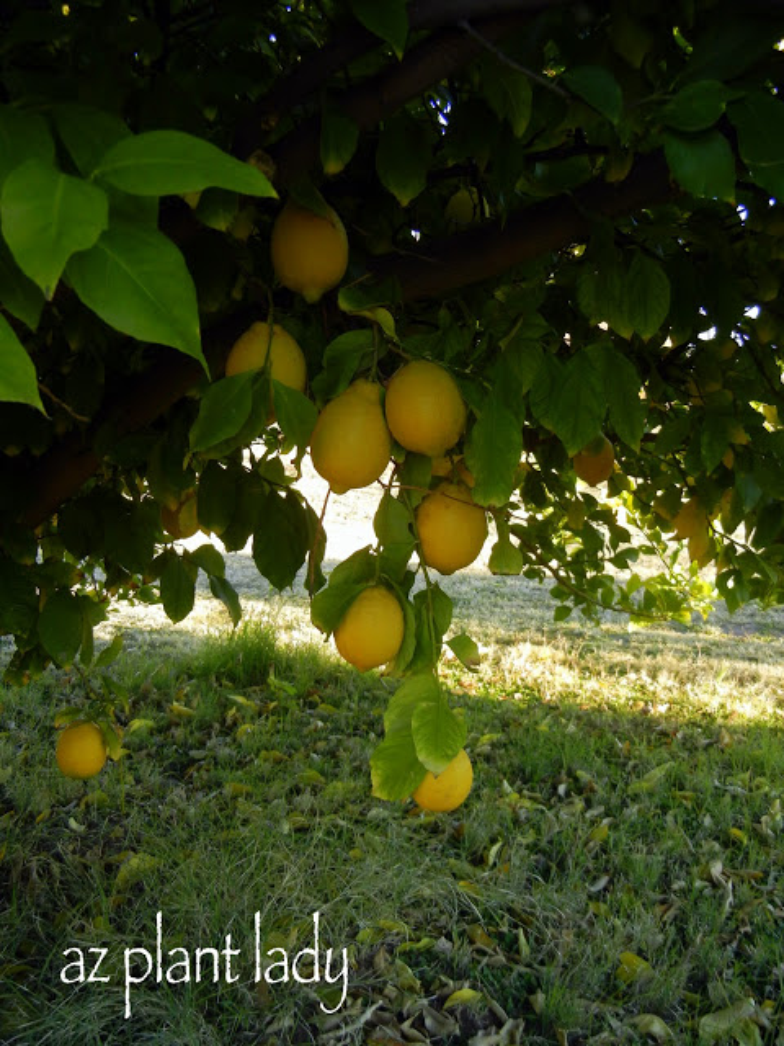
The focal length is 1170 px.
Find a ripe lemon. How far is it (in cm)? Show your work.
Position in the image: (351, 438)
Endpoints: (342, 492), (363, 378)
Apparent size = √((363 − 342)² + (492 − 378)²) = 116 px
Physical size ≈ 10.1 cm
Depth = focal length × physical size ÷ apparent size = 1170 × 10.1 ÷ 116 = 101.9 cm
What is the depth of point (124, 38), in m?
1.029
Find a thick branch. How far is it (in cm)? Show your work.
Position in the image: (412, 277)
Endpoints: (35, 473), (662, 164)
Apparent size = √((662 − 35)² + (473 − 164)²) = 699 px
Physical size ≈ 75.6 cm
Depth = focal length × physical size ÷ apparent size = 1170 × 75.6 ÷ 699 = 126.5 cm
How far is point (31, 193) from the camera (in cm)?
60.5
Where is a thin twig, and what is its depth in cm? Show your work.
Position in the image: (512, 61)
Endpoints: (458, 23), (569, 98)
Apparent size = √((569 − 458)² + (98 − 23)²) = 134 px
Physical size ≈ 9.9 cm
Depth = focal length × physical size ÷ apparent size = 1170 × 9.9 ÷ 134 = 86.4 cm
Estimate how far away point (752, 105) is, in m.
0.820
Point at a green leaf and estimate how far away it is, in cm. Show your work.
Position in the image: (177, 167)
Endpoints: (102, 159), (268, 180)
Apparent size = √((268 − 102)² + (180 − 159)²) = 167 px
Physical size ≈ 8.8 cm
Depth = focal length × physical size ÷ apparent size = 1170 × 8.8 ÷ 167 = 61.7 cm
